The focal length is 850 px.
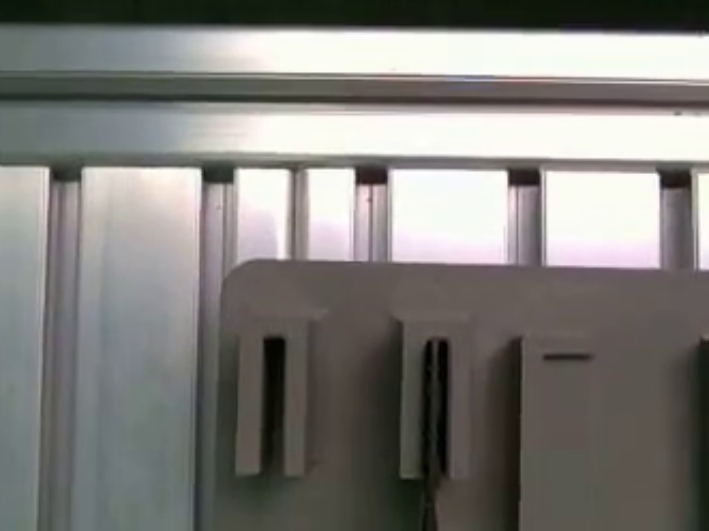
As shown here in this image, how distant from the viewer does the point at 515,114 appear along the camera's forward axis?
22.1cm

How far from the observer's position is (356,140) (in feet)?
0.725

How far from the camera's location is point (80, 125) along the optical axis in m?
0.222

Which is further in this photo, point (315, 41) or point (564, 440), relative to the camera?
point (315, 41)

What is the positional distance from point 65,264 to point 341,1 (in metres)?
0.903

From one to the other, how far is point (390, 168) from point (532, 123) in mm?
39

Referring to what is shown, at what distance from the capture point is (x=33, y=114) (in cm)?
22.2

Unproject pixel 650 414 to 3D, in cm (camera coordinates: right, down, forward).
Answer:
(7.3, 3.7, 20.7)

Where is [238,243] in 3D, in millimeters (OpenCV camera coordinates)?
(-29, -6, 219)

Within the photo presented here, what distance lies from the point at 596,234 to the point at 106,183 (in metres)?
0.127

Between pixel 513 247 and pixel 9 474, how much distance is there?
0.460 ft

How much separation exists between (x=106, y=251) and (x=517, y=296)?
0.105m

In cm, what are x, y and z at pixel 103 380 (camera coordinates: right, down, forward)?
(-6.3, 2.9, 21.6)

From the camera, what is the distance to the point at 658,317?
209mm

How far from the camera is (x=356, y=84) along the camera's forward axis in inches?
8.74

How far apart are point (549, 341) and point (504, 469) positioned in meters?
0.034

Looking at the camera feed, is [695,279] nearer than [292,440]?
No

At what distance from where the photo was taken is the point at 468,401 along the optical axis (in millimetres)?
188

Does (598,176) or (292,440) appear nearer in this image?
(292,440)

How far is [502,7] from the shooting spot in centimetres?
105.6

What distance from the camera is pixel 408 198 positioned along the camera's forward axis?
0.219 metres
